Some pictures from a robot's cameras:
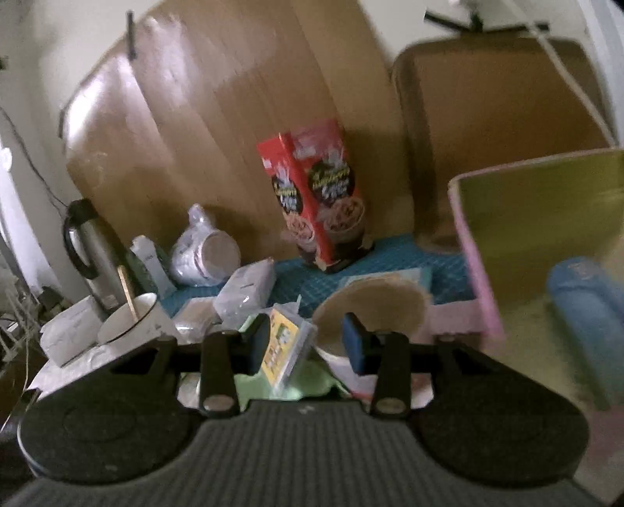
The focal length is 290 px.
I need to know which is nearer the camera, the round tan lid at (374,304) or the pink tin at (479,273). the pink tin
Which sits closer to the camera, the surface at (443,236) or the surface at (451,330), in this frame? the surface at (451,330)
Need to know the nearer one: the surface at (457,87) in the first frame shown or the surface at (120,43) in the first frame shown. the surface at (457,87) in the first frame shown
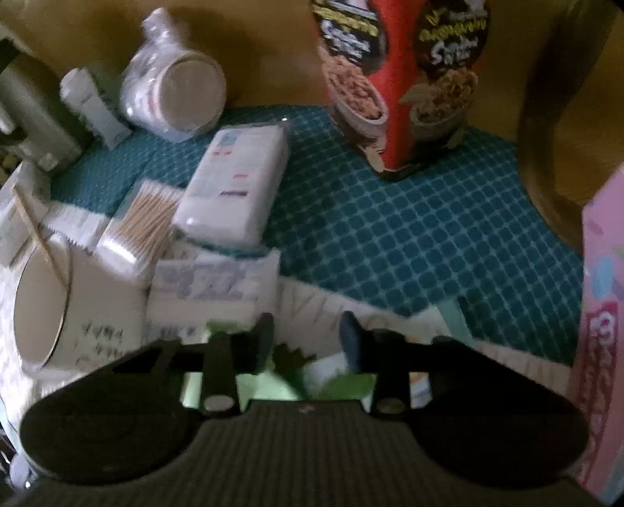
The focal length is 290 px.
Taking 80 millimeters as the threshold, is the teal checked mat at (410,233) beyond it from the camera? yes
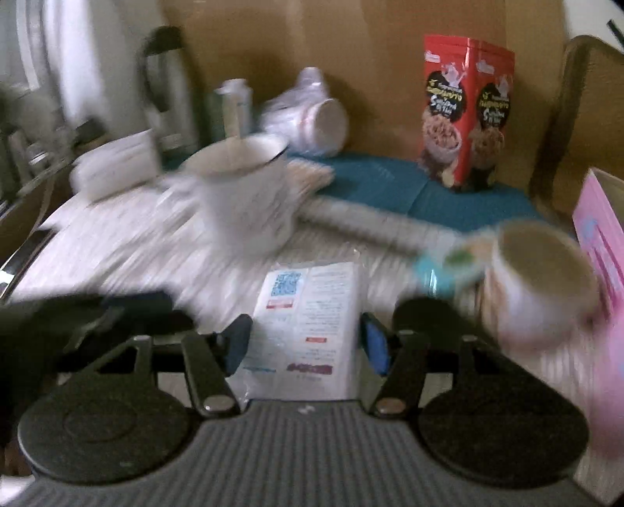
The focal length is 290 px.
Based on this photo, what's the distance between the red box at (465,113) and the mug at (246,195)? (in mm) ~252 millimeters
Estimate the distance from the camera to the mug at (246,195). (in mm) ~204 millimeters
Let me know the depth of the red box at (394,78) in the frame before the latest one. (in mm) ~112 millimeters
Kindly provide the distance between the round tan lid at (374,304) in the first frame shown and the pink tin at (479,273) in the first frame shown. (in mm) ~74 millimeters
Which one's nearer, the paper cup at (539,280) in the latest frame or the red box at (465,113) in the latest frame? the paper cup
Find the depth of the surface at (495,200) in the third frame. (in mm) ~300 millimeters
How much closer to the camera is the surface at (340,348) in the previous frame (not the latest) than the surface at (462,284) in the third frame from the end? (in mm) 93 millimeters
